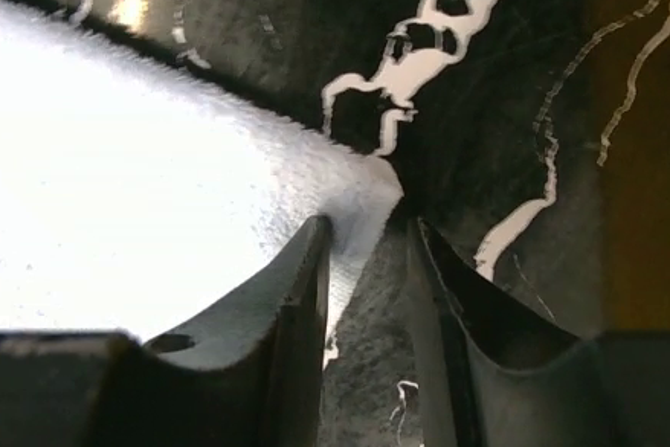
1. The towel at (x=74, y=186): still ahead of the fingertips after they advance 25 millimeters in the direction they face?
A: No
B: Yes
A
2. Should the TCP slide left or right to align with the towel at (x=74, y=186)?
A: right
B: left
B
